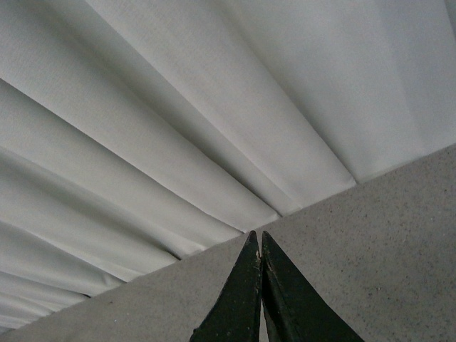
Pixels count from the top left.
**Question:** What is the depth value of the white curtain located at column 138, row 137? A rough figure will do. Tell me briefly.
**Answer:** About 0.35 m.

